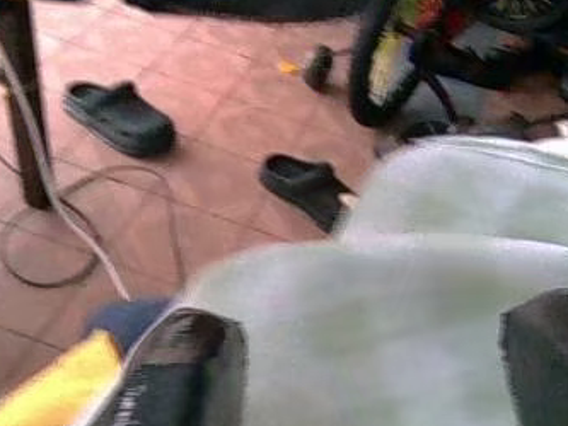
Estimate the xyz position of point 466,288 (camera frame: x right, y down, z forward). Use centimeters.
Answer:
(3.7, 1.5, 13.8)

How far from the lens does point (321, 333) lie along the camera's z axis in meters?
0.139

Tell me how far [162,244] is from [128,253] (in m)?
0.052

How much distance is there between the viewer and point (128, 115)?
118.3 centimetres

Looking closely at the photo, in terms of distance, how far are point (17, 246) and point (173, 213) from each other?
0.750ft

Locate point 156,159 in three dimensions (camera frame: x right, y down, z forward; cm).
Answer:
(-21.3, -8.8, 118.9)

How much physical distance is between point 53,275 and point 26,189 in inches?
5.91

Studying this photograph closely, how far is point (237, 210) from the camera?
1.121 metres

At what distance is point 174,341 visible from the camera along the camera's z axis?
0.274ft

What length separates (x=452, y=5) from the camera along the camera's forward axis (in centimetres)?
129.1

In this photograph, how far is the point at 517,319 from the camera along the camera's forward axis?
98 millimetres

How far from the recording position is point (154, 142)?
1.174 m

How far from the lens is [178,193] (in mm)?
1132

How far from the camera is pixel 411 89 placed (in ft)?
4.196

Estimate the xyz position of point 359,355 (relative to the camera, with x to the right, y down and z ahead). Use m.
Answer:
(0.015, 0.028, 0.135)
